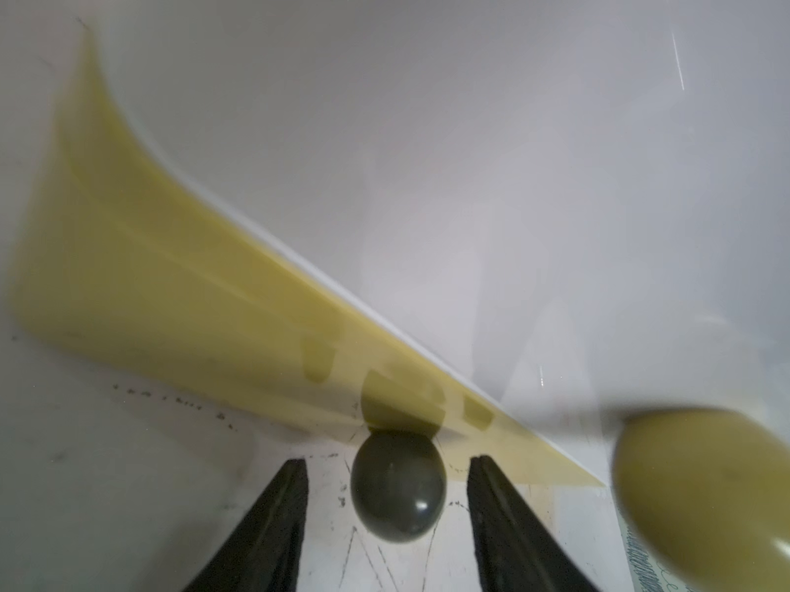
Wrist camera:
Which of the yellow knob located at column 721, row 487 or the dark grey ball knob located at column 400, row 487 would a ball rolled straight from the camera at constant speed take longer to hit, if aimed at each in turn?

The dark grey ball knob

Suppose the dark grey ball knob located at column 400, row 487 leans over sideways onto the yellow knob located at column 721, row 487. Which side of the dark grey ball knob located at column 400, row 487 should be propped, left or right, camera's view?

Right

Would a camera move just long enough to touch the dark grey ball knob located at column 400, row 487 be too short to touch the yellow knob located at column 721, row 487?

No

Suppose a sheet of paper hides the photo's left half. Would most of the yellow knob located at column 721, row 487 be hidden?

No

